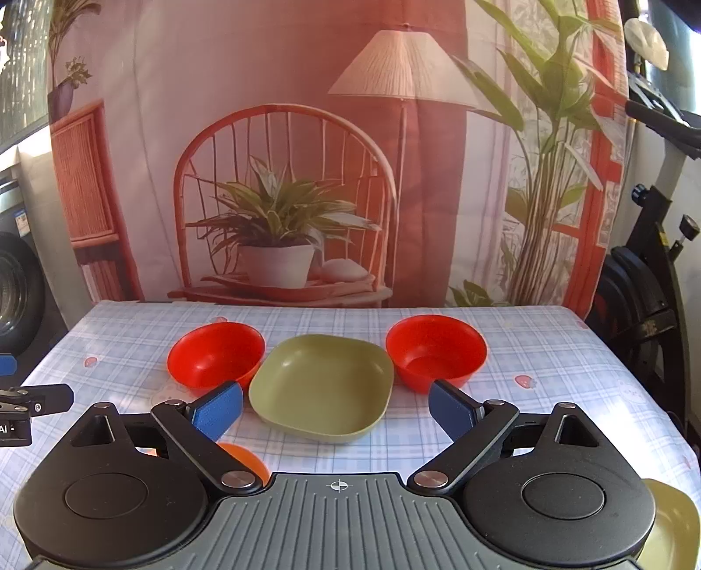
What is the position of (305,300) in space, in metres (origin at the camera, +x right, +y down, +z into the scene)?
(-0.062, -0.011, 0.648)

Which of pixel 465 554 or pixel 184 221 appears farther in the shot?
pixel 184 221

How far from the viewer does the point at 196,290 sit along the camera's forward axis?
0.654 metres

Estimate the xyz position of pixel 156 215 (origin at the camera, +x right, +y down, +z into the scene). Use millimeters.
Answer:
(-356, -180, 561)

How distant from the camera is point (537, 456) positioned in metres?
0.058

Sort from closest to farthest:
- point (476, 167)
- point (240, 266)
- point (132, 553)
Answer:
1. point (132, 553)
2. point (476, 167)
3. point (240, 266)

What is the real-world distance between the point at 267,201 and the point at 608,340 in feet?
2.858

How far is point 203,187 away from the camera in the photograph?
0.532 meters

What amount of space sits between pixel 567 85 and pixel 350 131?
43.2cm

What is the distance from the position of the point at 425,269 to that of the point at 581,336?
0.326 meters

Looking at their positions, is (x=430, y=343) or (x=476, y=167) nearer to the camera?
(x=430, y=343)

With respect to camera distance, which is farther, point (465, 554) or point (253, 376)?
point (253, 376)

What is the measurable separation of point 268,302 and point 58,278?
1186 millimetres

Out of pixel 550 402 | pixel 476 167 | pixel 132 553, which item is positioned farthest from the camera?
pixel 476 167

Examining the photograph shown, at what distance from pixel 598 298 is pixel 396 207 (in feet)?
2.082

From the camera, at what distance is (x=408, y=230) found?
0.579 meters

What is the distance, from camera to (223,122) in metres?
0.467

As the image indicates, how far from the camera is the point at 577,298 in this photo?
23.98 inches

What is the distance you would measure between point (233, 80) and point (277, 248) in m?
0.320

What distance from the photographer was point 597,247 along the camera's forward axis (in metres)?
0.547

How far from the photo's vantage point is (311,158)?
504 millimetres

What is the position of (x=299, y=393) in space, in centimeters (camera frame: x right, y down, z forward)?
(-4.1, 9.9, 36.2)

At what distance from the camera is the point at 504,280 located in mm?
619
